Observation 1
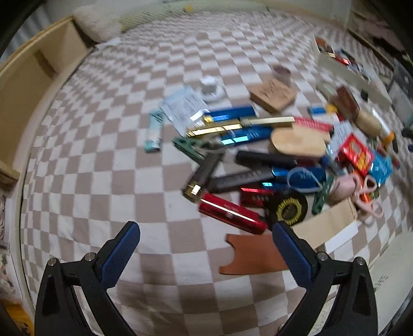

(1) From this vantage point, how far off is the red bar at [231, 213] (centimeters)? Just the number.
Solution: 16.9
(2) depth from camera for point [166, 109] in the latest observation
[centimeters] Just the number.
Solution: 24.9
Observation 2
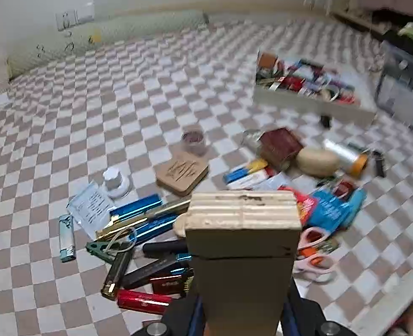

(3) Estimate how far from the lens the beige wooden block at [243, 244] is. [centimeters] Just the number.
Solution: 7.3
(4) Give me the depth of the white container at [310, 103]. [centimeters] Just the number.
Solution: 56.5
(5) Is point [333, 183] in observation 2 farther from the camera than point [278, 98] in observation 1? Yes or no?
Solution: yes
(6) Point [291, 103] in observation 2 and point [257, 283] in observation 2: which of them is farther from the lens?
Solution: point [291, 103] in observation 2
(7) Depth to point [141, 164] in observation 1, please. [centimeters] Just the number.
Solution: 21.1
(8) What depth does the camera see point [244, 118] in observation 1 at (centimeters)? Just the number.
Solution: 22.2
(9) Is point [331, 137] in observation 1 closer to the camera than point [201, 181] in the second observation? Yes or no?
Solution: yes
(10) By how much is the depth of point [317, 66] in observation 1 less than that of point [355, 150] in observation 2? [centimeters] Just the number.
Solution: 19.4
